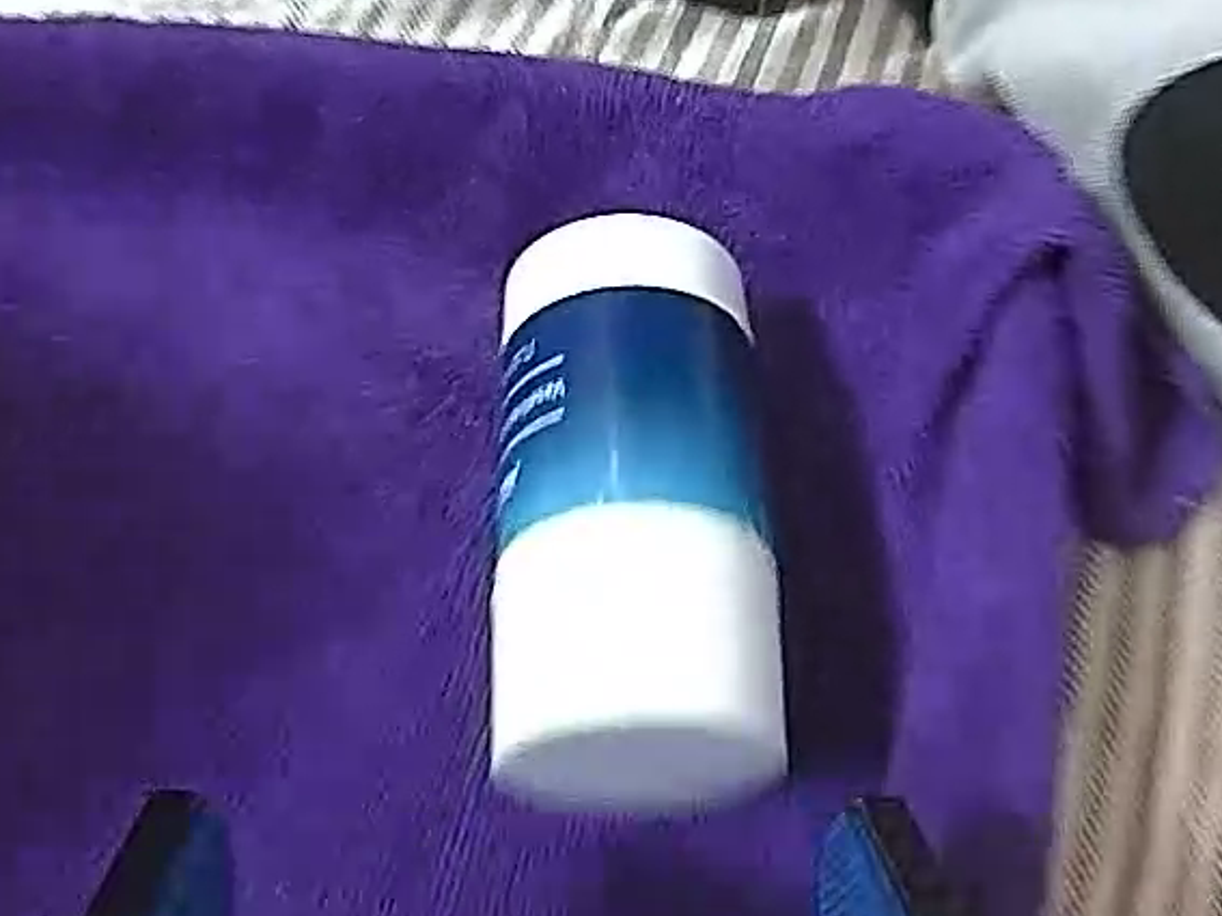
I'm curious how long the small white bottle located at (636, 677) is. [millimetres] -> Approximately 81 mm.
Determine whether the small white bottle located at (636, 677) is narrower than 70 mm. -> Yes
